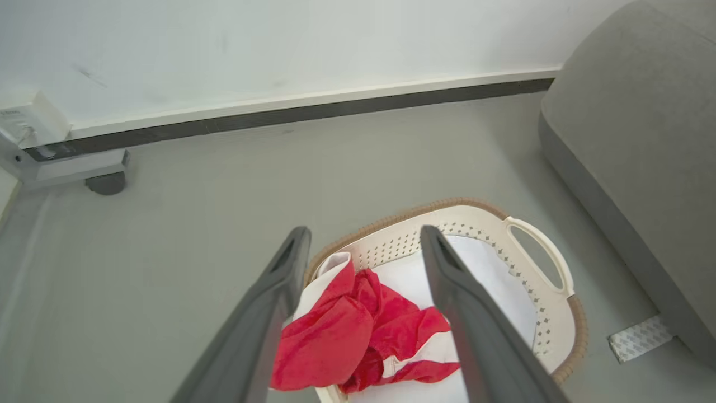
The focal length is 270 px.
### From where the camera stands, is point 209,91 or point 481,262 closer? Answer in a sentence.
Comparing point 209,91 with point 481,262, the nearer to the camera is point 481,262.

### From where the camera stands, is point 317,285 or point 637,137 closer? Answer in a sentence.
Comparing point 317,285 with point 637,137, the nearer to the camera is point 317,285.

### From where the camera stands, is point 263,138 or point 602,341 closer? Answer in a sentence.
Comparing point 263,138 with point 602,341, the nearer to the camera is point 602,341.

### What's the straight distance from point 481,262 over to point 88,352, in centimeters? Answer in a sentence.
The distance separating point 481,262 and point 88,352 is roughly 62.0 cm.

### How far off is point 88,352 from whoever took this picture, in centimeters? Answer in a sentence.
As far as I can tell, point 88,352 is 39.7 cm from the camera.

